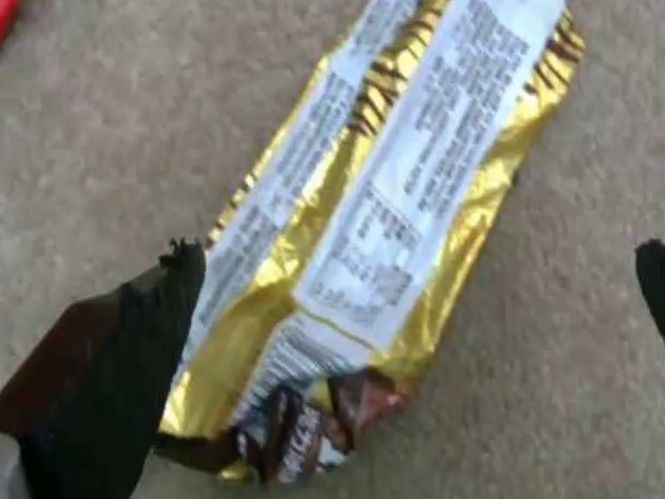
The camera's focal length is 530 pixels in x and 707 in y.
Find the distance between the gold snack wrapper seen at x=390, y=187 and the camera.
Maybe 17.2 cm.
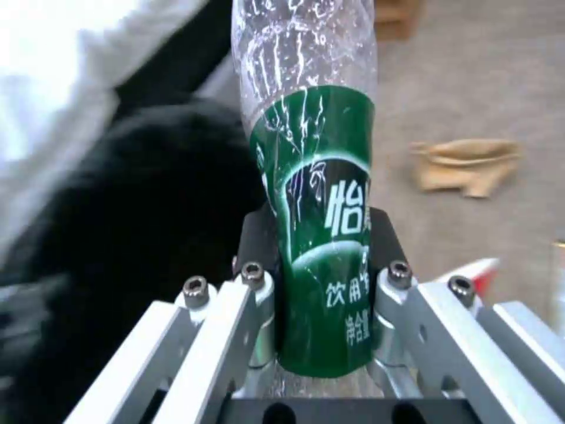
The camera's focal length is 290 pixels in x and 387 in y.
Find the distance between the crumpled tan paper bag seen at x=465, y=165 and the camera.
Maybe 58.3 cm.
